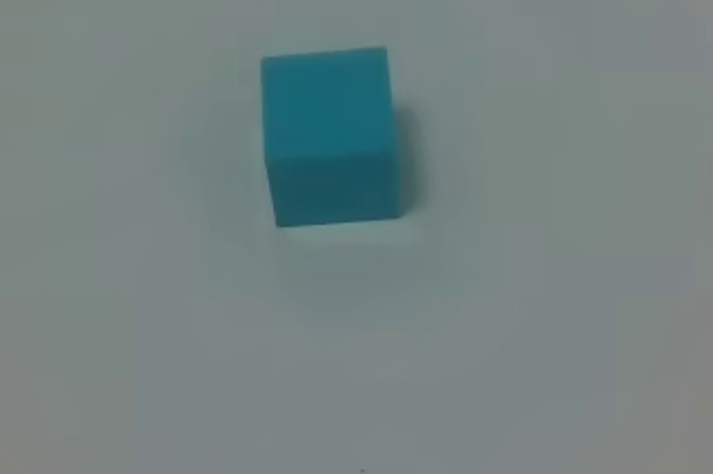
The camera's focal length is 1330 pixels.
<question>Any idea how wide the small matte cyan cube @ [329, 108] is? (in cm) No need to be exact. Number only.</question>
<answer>4</answer>
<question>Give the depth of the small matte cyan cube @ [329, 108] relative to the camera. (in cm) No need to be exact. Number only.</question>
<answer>41</answer>
